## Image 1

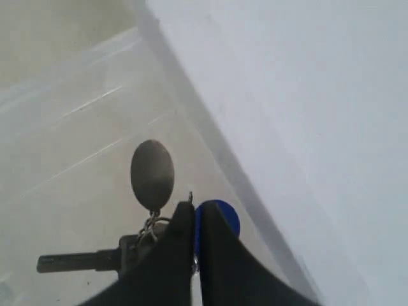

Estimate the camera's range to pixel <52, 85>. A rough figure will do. ~12 inches.
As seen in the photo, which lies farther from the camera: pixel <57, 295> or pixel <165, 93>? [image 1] Pixel <165, 93>.
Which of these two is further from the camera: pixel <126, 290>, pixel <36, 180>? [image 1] Pixel <36, 180>.
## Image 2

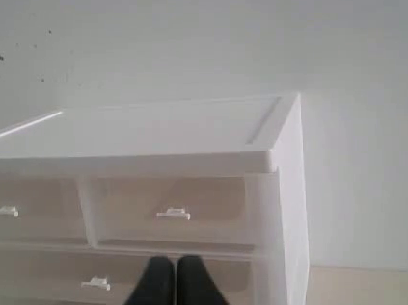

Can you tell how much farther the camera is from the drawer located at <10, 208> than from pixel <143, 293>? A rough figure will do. ~14 inches.
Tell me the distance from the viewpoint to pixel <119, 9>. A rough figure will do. ~24 inches.
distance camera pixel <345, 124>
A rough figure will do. ~23 inches.
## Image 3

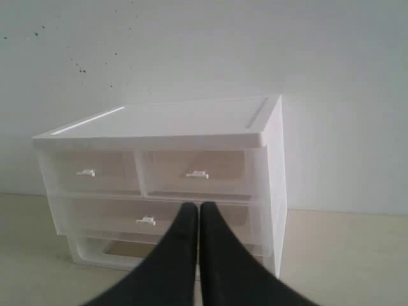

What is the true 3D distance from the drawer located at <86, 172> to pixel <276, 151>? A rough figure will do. ~11 inches.
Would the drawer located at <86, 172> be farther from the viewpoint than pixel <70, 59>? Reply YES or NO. NO.
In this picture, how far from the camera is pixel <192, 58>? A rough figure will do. ~24 inches.
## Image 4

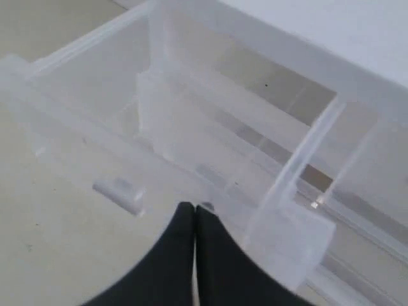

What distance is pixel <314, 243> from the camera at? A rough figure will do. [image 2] ~25 inches.
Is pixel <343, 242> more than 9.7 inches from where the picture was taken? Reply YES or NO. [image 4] YES.
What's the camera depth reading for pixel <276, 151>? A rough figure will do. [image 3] ~19 inches.
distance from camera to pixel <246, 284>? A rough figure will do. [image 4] ~3 inches.
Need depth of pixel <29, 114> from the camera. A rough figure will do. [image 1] ~12 inches.
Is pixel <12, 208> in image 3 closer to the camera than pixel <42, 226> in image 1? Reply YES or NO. NO.
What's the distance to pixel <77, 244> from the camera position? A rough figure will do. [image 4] ~12 inches.
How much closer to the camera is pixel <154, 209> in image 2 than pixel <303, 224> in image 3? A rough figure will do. 7 inches.
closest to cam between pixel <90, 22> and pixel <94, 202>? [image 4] Pixel <94, 202>.
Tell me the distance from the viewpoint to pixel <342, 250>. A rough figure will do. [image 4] ~13 inches.
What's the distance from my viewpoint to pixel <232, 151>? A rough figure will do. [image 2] ~15 inches.
